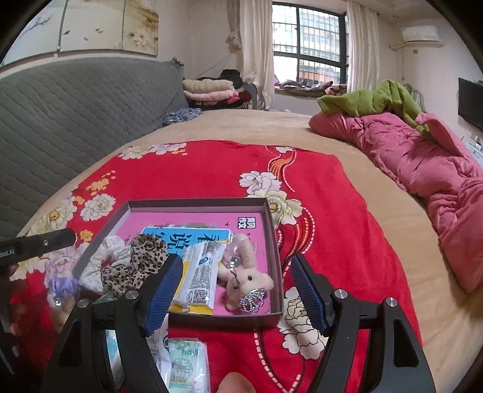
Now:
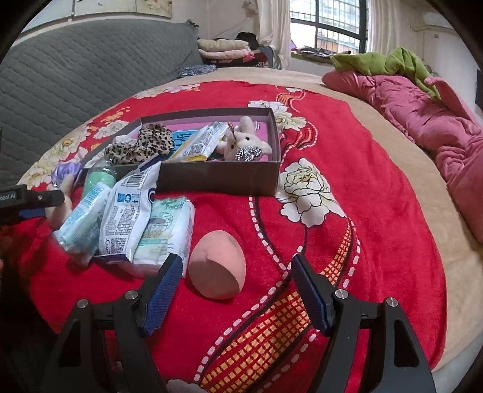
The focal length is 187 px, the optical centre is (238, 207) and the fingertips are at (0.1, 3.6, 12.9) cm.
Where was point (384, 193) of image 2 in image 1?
[377, 293]
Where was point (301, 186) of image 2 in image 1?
[301, 321]
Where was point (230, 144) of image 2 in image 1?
[232, 285]
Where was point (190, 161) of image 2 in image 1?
[196, 313]
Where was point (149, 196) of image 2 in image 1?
[164, 345]
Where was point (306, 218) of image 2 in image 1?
[304, 351]
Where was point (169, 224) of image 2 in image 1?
[190, 371]
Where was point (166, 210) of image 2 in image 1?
[183, 356]
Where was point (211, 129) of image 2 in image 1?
[209, 257]
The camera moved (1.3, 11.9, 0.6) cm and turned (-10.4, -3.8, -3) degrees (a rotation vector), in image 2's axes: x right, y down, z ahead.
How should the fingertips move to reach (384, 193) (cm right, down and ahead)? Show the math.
Same point in image 1: (377, 293)
Lens distortion: too large to triangulate
Depth: about 19.5 cm
Right of the camera: about 19.7 cm
Down from the camera: about -1.8 cm
From the fingertips = (right, down, depth) - fingertips = (19.7, -1.8, 19.5) - (0.1, 3.6, 12.9) = (19.6, -5.4, 6.6) cm
Between the fingers? no
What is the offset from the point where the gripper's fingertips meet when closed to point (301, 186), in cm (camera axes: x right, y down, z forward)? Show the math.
Same point in image 1: (301, 321)
Lens distortion: too large to triangulate
Depth: about 17.9 cm
Right of the camera: about 6.4 cm
Down from the camera: about -2.1 cm
From the fingertips = (right, down, depth) - fingertips = (6.4, -2.1, 17.9) - (0.1, 3.6, 12.9) = (6.3, -5.7, 5.0) cm
Between the fingers? no
